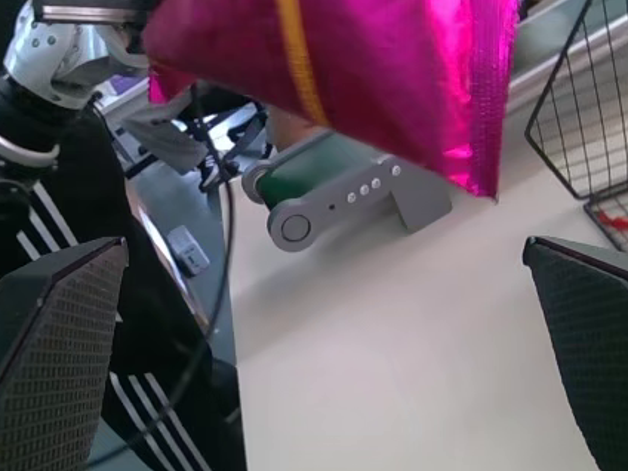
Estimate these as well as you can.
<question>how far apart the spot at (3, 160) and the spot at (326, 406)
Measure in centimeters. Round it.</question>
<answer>28</answer>
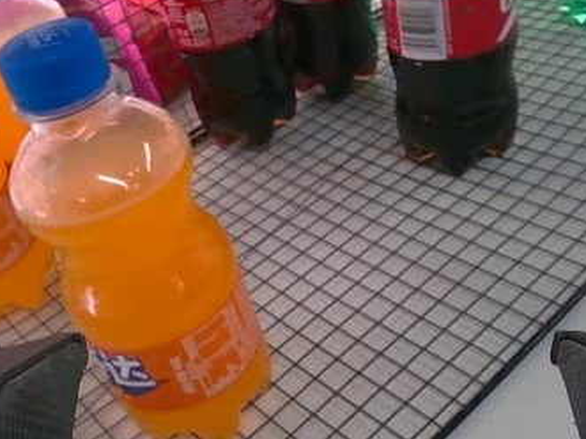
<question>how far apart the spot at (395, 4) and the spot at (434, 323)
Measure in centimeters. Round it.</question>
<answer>14</answer>
